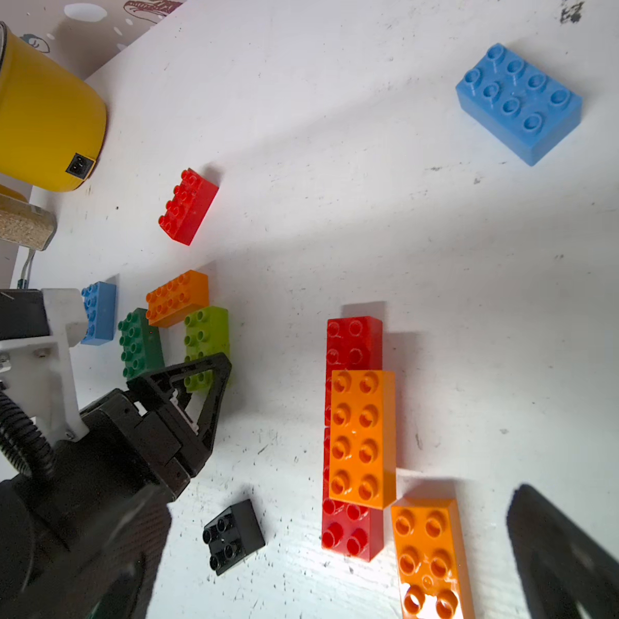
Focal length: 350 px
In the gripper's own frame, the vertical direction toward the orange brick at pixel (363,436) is down.
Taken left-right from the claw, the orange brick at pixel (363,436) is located 13 millimeters to the right.
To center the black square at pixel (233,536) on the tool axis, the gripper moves 73 millimeters to the left and 151 millimeters down.
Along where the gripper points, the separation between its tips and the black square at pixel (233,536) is 85 millimeters.
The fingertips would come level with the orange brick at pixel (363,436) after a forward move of 73 millimeters.
